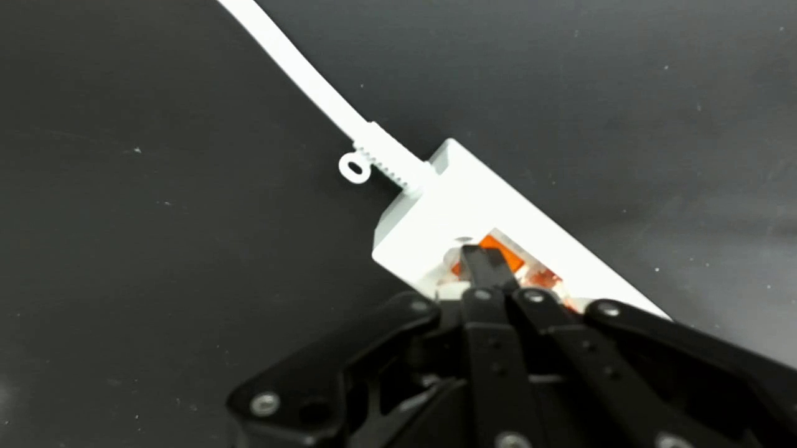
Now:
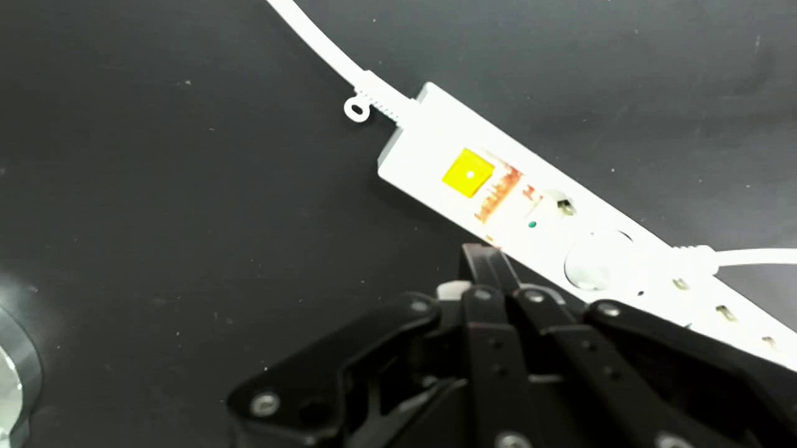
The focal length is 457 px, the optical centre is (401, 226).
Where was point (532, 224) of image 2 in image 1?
hidden
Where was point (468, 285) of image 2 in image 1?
on the gripper
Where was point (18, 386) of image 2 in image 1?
out of view
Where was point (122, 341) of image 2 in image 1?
[70, 413]
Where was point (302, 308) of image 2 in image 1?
hidden
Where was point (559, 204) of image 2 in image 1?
hidden
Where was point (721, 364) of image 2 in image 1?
on the gripper
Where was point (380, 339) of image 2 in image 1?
on the gripper
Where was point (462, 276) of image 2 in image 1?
on the gripper
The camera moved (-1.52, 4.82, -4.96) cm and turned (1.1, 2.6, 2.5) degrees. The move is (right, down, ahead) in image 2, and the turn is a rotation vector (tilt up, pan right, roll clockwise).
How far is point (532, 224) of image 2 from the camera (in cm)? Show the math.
In image 1: hidden, so can't triangulate
Depth by eye ~ 24.2 cm
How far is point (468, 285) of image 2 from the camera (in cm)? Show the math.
In image 1: it moves with the camera, so can't triangulate
Depth by eye ~ 14.6 cm
